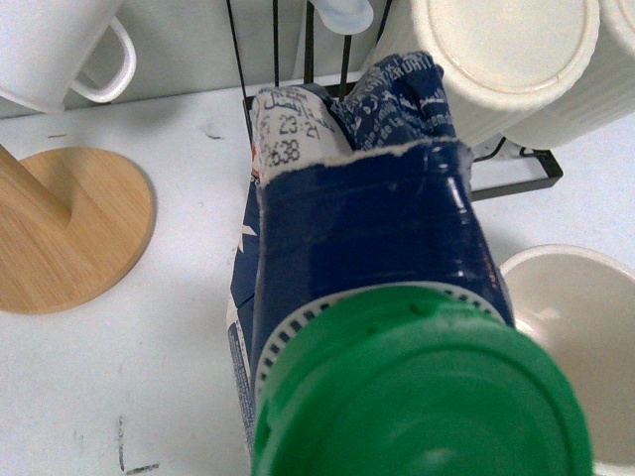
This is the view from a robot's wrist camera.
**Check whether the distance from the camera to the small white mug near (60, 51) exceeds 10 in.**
no

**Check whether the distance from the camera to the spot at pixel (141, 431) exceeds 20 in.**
no

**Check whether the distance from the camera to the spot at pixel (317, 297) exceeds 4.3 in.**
no

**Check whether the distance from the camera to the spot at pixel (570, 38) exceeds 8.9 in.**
no

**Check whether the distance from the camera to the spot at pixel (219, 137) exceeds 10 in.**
yes

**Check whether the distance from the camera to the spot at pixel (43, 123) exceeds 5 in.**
yes

